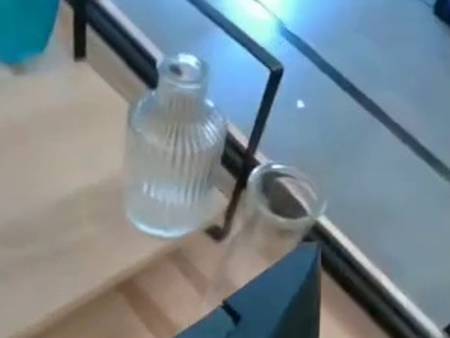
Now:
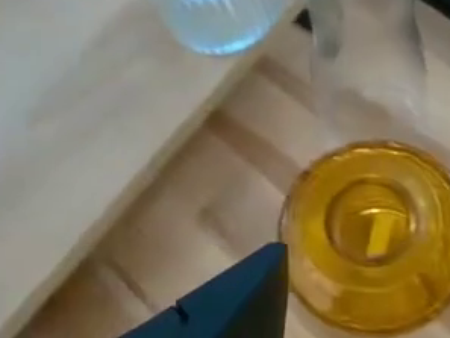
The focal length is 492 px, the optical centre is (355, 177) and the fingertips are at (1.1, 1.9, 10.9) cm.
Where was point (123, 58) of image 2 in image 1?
[77, 219]
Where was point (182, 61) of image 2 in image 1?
[122, 233]
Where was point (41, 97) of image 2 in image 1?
out of view
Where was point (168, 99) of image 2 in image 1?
[108, 258]
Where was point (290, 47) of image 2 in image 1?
[198, 249]
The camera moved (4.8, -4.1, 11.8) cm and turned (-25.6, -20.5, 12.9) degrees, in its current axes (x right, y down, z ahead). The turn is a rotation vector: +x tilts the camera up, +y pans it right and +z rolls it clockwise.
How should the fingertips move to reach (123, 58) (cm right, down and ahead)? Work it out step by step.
In image 1: (77, 219)
Lens distortion: small
Without the rotation = (77, 219) rotated by (25.6, 20.5, -12.9) degrees = (263, 38)
Disparity in x = 263 - 123 = 140 px
Pixels from centre = 263 - 355 = -92 px
Depth = (focal length * move right - pixels from centre * move ahead) / disparity = (492 * 4.8 - (-92) * 11.8) / 140 = (2361.6 - (-1085.6)) / 140 = 3447.2 / 140 = 24.6 cm
Right of the camera = (x - centre x) * depth / focal length = (123 - 355) * 24.6 / 492 = -11.6 cm
Down from the camera = (y - centre y) * depth / focal length = (58 - 177) * 24.6 / 492 = -6.0 cm
Offset = (right, down, depth) - fingertips = (-11.6, -6.0, 24.6) - (1.1, 1.9, 10.9) = (-12.7, -7.9, 13.7) cm
Between the fingers? no
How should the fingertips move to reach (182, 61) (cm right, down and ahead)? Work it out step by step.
In image 1: (122, 233)
Lens distortion: small
Without the rotation = (122, 233) rotated by (25.6, 20.5, -12.9) degrees = (303, 41)
Disparity in x = 303 - 182 = 121 px
Pixels from centre = 303 - 355 = -52 px
Depth = (focal length * move right - pixels from centre * move ahead) / disparity = (492 * 4.8 - (-52) * 11.8) / 121 = (2361.6 - (-613.6)) / 121 = 2975.2 / 121 = 24.6 cm
Right of the camera = (x - centre x) * depth / focal length = (182 - 355) * 24.6 / 492 = -8.7 cm
Down from the camera = (y - centre y) * depth / focal length = (61 - 177) * 24.6 / 492 = -5.8 cm
Offset = (right, down, depth) - fingertips = (-8.7, -5.8, 24.6) - (1.1, 1.9, 10.9) = (-9.8, -7.7, 13.7) cm
Between the fingers? no
